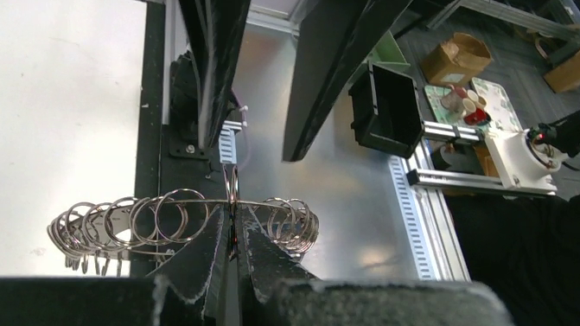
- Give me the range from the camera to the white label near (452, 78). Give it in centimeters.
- 243.9 centimeters
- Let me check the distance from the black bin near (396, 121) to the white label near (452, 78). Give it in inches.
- 79.0 inches
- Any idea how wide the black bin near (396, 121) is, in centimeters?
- 14.2 centimeters
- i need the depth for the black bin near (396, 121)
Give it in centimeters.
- 80.4 centimeters
